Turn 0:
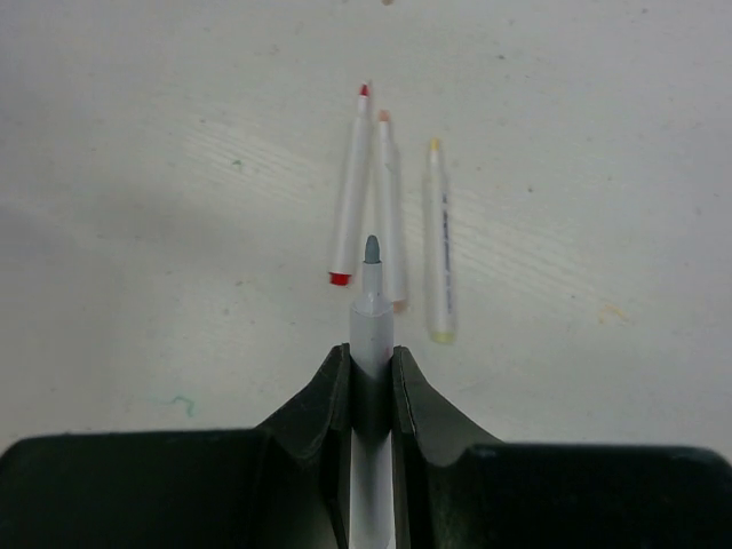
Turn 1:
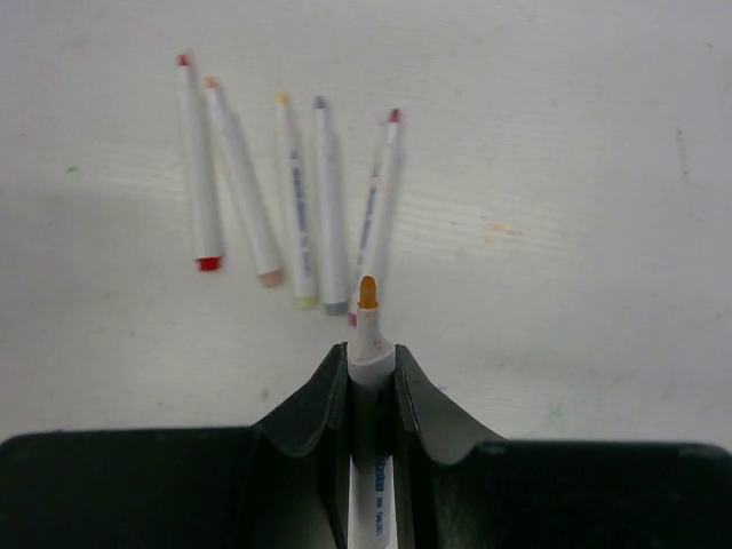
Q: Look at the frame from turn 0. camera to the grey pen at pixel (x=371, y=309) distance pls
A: Depth: 0.121 m.
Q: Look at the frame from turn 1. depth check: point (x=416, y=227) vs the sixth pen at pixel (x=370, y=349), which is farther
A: Point (x=416, y=227), it's more distant.
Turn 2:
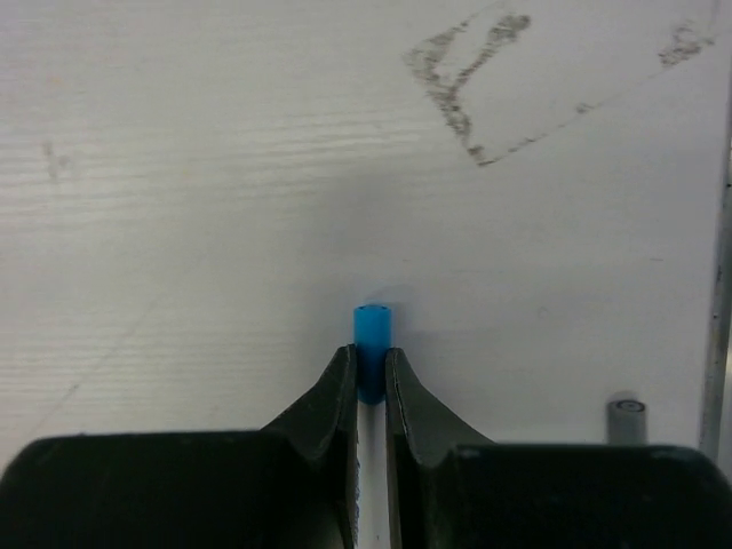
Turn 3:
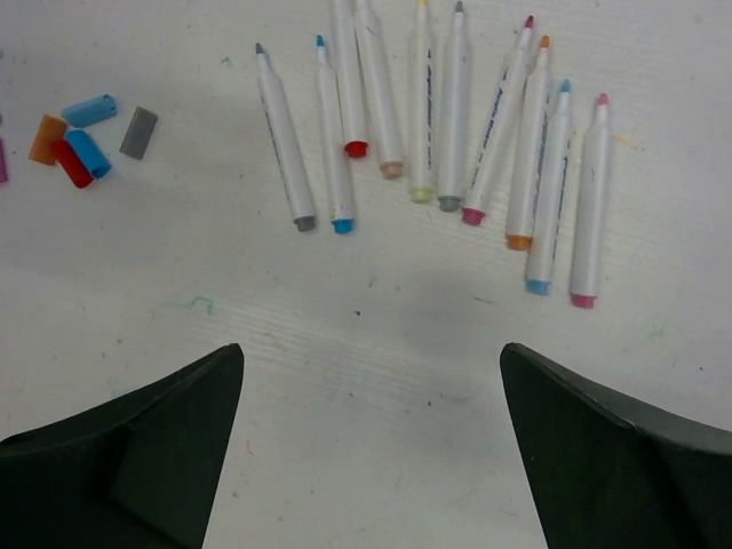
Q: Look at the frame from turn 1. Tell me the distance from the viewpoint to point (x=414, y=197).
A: Point (x=414, y=197) sits about 0.234 m away.
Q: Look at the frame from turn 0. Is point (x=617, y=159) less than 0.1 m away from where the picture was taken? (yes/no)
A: No
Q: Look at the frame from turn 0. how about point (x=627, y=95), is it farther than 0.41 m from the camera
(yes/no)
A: No
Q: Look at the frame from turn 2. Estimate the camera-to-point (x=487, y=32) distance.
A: Point (x=487, y=32) sits about 0.142 m away.
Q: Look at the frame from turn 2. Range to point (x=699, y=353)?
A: Approximately 0.166 m.
